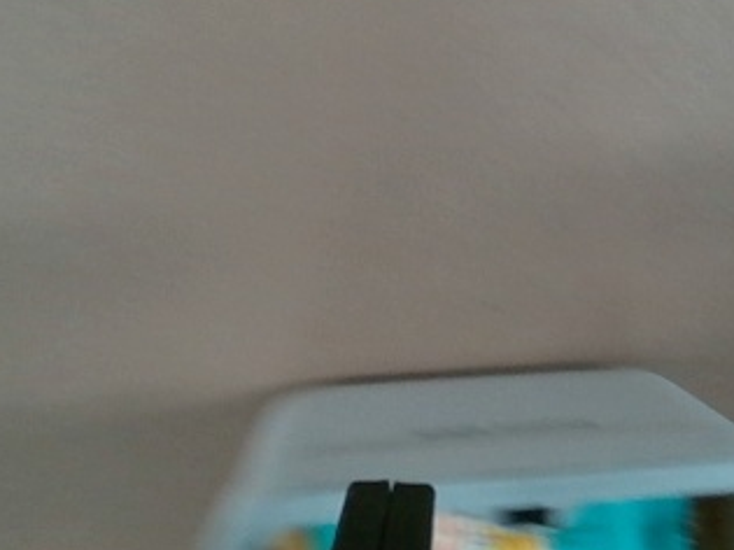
1. Next, the distance between the spot at <175, 154> and the spot at <511, 206>. Report lengths in inches. No need to be exact. Reply in plain English.
My estimate is 4 in.
2. Give me the range from the camera to the spot at <255, 392>. Report lengths in inches. No need to be exact. Reply in plain English.
Approximately 12 in.
3. How far into the scene is the spot at <175, 154>, counting from the camera in inches? No need to be exact. Reply in plain English.
The camera is 12 in from the spot at <175, 154>.
